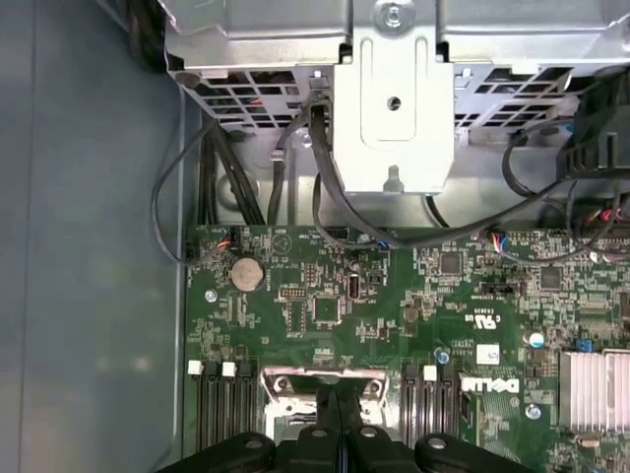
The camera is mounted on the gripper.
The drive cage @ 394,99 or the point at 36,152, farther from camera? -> drive cage @ 394,99
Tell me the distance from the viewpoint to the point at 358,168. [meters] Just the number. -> 0.157
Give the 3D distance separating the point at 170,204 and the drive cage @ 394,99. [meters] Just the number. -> 0.140
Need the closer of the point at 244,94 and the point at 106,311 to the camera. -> point at 106,311
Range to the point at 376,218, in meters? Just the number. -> 0.249
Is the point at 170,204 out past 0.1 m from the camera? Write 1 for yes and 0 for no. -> 1
